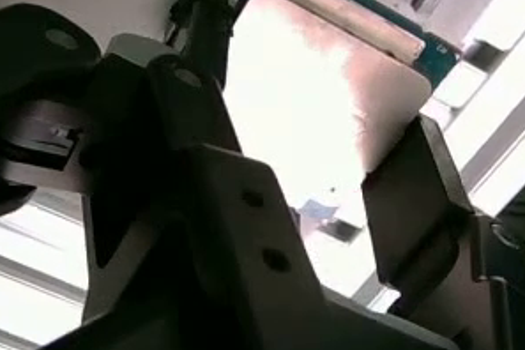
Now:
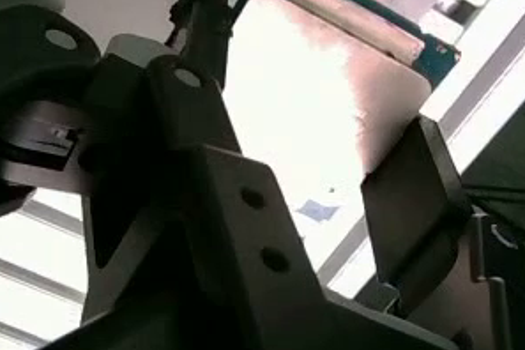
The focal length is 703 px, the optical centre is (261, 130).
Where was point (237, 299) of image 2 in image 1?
on the gripper
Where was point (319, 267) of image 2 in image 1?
hidden
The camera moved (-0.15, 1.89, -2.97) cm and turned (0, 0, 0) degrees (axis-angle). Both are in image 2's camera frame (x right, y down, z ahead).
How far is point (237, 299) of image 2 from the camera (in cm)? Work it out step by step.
In image 1: it moves with the camera, so can't triangulate
Depth ≈ 7.4 cm
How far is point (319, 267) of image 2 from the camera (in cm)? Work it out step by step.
In image 1: hidden, so can't triangulate
Depth ≈ 31.0 cm
